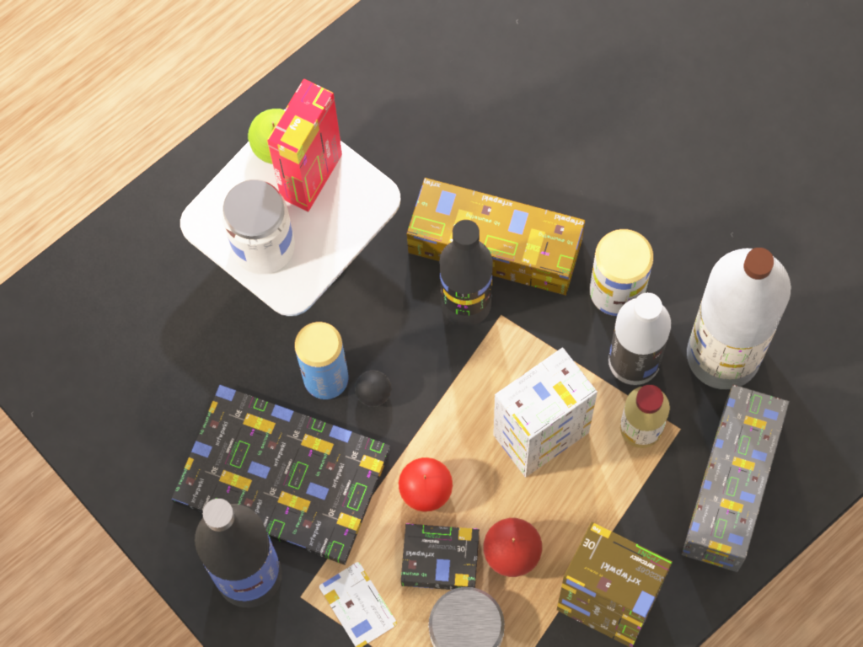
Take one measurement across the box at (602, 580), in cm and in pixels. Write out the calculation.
Physical size ~ 9.5 cm
Endpoints: (570, 564), (652, 605)
Size in pixels = sqrt((652 - 570)**2 + (605 - 564)**2) = 92 px
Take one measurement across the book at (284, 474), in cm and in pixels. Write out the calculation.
Physical size ~ 21.4 cm
Endpoints: (195, 442), (367, 505)
Size in pixels = sqrt((367 - 195)**2 + (505 - 442)**2) = 183 px
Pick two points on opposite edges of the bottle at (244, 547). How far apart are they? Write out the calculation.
Physical size ~ 7.3 cm
Endpoints: (205, 567), (268, 536)
Size in pixels = sqrt((268 - 205)**2 + (567 - 536)**2) = 70 px
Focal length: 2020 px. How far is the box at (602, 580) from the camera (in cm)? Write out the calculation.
Distance = focal length * physical size / size in pixels = 2020 * 9.5 / 92 = 208.6 cm
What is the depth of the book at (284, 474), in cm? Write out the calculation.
Distance = focal length * physical size / size in pixels = 2020 * 21.4 / 183 = 236.2 cm
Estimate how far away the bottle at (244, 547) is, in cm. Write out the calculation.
Distance = focal length * physical size / size in pixels = 2020 * 7.3 / 70 = 210.7 cm
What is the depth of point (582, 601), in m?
2.183
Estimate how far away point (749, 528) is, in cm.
224.6
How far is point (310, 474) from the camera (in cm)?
233.1
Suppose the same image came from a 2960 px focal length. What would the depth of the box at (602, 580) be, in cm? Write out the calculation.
Distance = focal length * physical size / size in pixels = 2960 * 9.5 / 92 = 305.7 cm
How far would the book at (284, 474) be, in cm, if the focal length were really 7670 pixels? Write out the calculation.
Distance = focal length * physical size / size in pixels = 7670 * 21.4 / 183 = 896.9 cm
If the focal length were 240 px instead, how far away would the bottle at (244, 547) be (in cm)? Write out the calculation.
Distance = focal length * physical size / size in pixels = 240 * 7.3 / 70 = 25.0 cm
